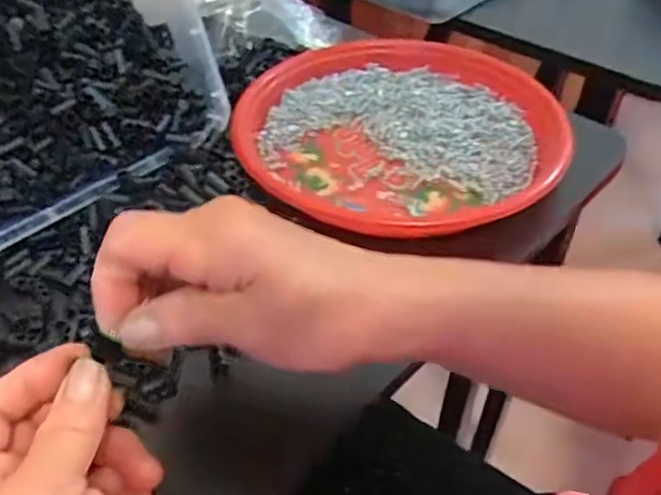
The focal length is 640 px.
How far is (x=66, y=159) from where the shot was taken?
0.407 metres

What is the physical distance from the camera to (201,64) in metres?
0.448

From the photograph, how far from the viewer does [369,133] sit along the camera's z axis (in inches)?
19.77

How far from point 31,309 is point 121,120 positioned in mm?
139

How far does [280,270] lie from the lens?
0.238m

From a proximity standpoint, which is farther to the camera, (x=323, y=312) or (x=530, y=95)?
(x=530, y=95)

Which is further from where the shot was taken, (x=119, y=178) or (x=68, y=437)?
(x=119, y=178)

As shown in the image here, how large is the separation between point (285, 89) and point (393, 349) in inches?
12.79

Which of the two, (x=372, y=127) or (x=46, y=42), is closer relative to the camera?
(x=46, y=42)

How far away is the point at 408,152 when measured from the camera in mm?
476

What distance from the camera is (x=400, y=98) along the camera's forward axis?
523 mm

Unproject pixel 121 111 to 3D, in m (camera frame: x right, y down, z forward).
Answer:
(-0.140, -0.092, 0.422)

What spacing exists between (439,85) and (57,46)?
0.298 metres

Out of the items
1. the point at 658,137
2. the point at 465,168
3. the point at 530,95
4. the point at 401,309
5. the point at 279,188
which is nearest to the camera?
the point at 401,309

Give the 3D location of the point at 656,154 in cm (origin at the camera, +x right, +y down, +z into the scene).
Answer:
(73.1, -20.9, 147.3)

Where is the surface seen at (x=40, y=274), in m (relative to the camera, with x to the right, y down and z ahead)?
(-0.179, 0.016, 0.384)

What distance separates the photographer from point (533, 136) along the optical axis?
48.4cm

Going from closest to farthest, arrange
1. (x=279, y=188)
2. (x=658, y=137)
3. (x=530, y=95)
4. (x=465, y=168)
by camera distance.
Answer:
(x=279, y=188) < (x=465, y=168) < (x=530, y=95) < (x=658, y=137)

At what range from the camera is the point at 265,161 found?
1.552 ft

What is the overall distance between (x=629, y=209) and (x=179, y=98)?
1401 millimetres

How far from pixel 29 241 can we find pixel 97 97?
0.354 ft

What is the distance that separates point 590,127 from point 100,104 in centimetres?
36.4

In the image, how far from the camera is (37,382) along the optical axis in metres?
0.250
